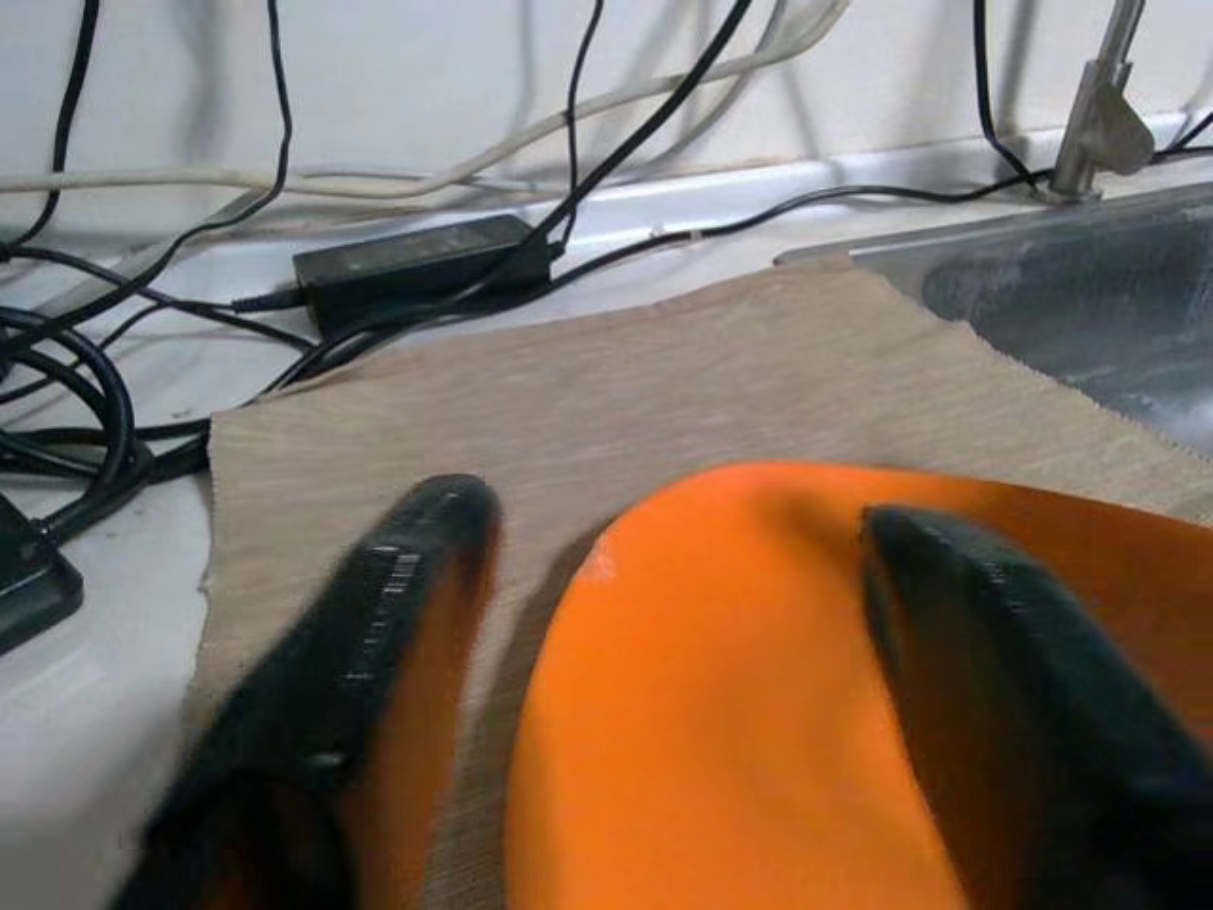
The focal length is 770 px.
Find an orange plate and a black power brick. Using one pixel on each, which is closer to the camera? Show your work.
Orange plate: at (709, 757), depth ~ 18.1 cm
Black power brick: at (402, 273), depth ~ 41.4 cm
Comparison: 18.1 < 41.4
Closer to the camera: orange plate
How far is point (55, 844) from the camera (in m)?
0.186
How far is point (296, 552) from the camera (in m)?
0.263
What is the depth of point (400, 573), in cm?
7.5
